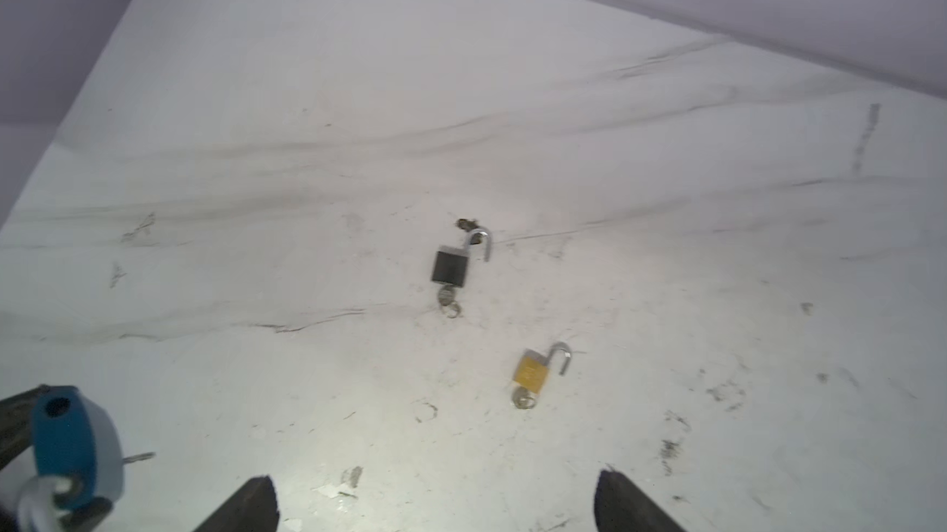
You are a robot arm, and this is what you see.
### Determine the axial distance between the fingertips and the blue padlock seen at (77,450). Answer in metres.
Around 0.025 m forward.

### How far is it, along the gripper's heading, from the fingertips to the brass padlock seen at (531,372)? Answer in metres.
0.199 m or so.

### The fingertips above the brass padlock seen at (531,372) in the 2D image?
No.

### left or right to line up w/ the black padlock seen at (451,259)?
My answer: right.

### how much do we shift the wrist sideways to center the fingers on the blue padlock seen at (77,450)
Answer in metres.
That's 0.117 m to the left.

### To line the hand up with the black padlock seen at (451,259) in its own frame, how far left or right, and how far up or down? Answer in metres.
Aligning the claw with the black padlock seen at (451,259) in the tool frame takes 0.022 m to the right and 0.052 m down.

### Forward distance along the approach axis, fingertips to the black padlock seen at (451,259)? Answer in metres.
0.266 m along the approach axis.

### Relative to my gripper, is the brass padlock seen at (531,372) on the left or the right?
Looks like right.

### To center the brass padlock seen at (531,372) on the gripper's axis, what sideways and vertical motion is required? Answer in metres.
Shift 0.092 m to the right and 0.128 m down.

